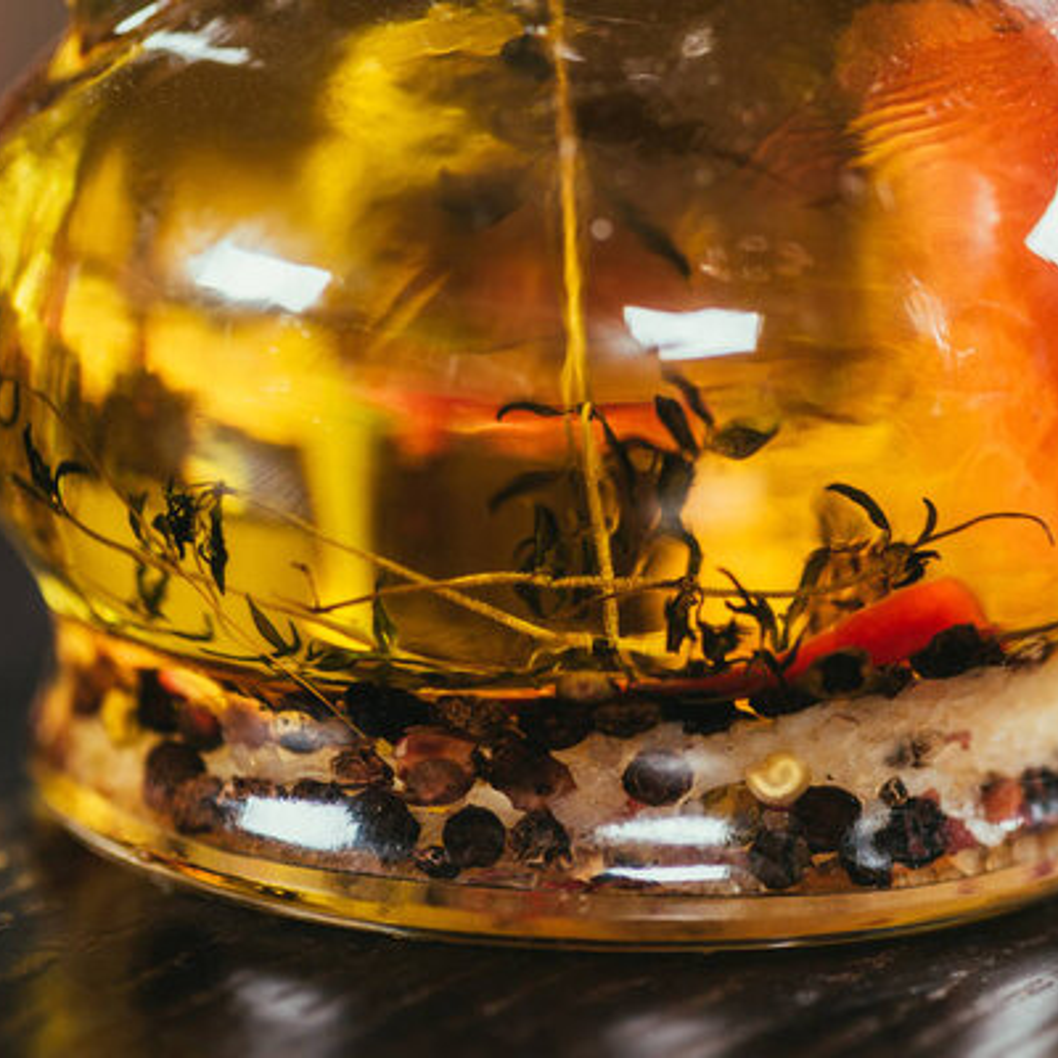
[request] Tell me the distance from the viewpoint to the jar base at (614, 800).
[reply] 22.4 cm
